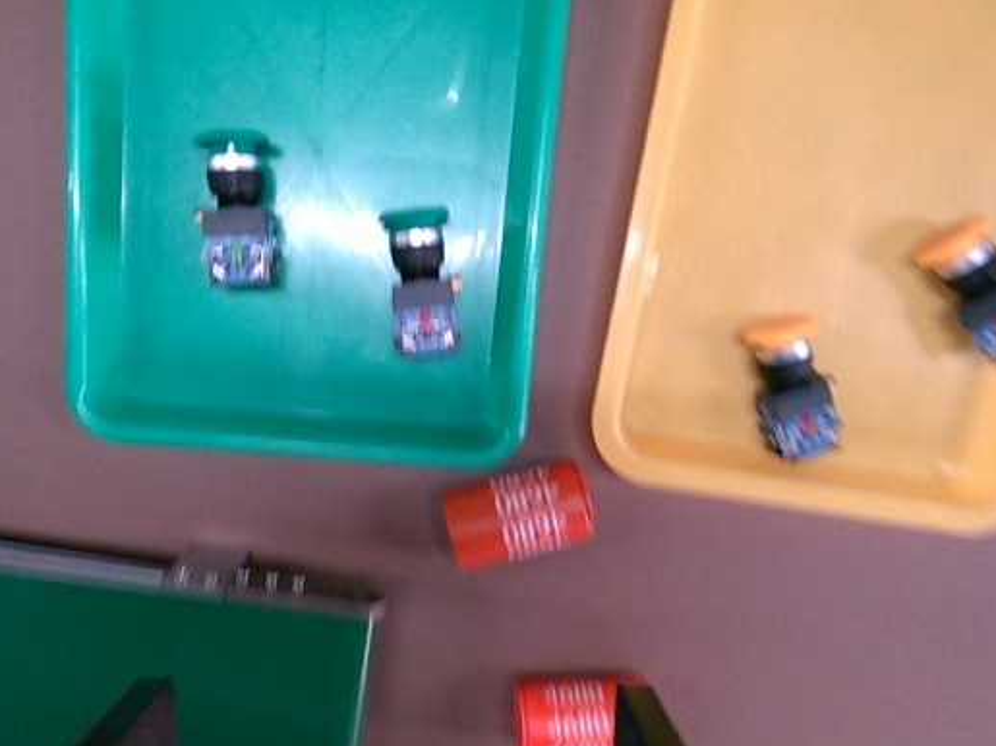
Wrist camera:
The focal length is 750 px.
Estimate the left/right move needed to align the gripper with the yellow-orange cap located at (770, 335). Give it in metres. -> 0.191 metres to the right
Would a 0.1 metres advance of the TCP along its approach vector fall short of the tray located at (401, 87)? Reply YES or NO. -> YES
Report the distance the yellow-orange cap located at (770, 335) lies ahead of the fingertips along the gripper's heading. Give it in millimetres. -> 260 millimetres
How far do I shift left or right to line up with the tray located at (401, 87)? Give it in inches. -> 0.5 inches to the left
